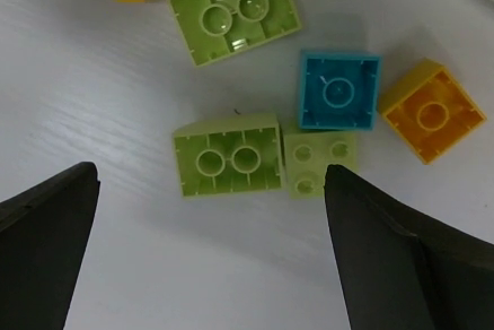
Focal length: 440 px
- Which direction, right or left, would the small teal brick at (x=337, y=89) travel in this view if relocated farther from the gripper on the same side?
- Right.
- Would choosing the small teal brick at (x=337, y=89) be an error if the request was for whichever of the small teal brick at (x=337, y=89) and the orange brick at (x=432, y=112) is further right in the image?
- Yes.
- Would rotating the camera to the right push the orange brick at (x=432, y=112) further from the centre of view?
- No.
